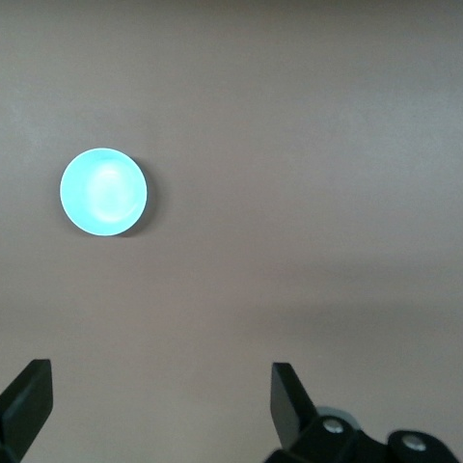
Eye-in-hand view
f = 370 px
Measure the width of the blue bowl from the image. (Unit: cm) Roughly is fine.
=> 12 cm
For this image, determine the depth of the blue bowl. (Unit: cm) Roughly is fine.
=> 55 cm
